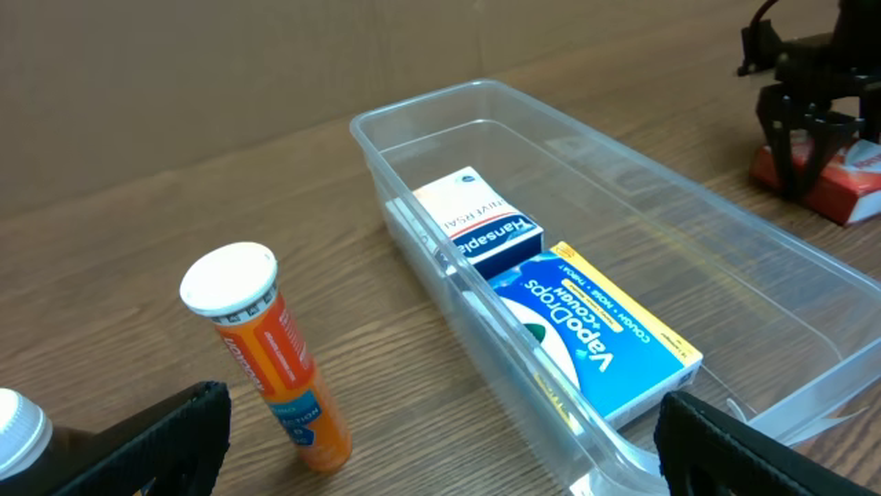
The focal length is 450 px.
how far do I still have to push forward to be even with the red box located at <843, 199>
Close to 240 mm.

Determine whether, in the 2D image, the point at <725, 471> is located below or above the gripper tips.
In the 2D image, the point at <725, 471> is below the gripper tips.

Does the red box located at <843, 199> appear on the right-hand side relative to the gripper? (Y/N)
Y

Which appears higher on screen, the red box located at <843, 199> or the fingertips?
The red box located at <843, 199> is higher in the shot.

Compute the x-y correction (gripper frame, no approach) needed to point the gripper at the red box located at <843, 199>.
Move 296 mm right and 38 mm down.

